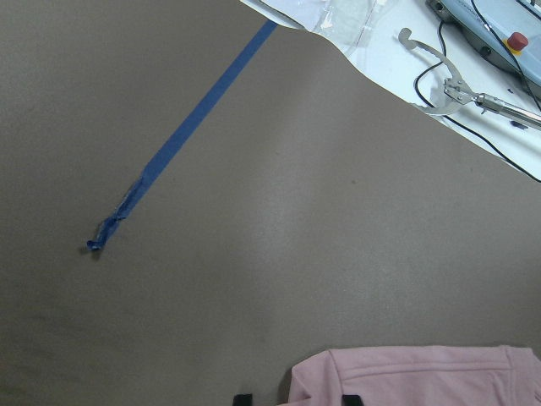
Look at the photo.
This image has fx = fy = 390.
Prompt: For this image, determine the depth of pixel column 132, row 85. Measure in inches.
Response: Depth: 10.6 in.

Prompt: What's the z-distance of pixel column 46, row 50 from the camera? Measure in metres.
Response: Looks like 0.260 m.

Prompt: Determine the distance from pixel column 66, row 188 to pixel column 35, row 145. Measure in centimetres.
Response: Around 3.4 cm.

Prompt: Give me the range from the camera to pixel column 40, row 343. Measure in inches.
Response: 7.2 in.

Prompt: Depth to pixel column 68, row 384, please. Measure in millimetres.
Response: Pixel column 68, row 384 sits about 179 mm away.

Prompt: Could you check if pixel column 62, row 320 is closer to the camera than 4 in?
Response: no

